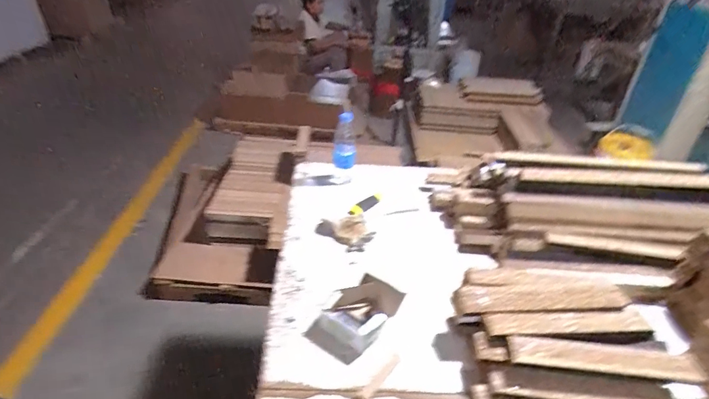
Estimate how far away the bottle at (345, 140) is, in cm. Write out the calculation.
Opposite edges: (344, 111), (344, 169)
Physical span: about 16.4 cm
Span in the image = 169 - 111 = 58 px
Focal length: about 430 px
Distance = focal length * physical span / span in the image = 430 * 16.4 / 58 = 121.6 cm
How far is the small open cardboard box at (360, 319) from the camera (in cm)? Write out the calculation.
Opposite edges: (385, 282), (328, 353)
Physical span: about 18.0 cm
Span in the image = sqrt((385 - 328)^2 + (353 - 282)^2) = 91 px
Distance = focal length * physical span / span in the image = 430 * 18.0 / 91 = 85.1 cm
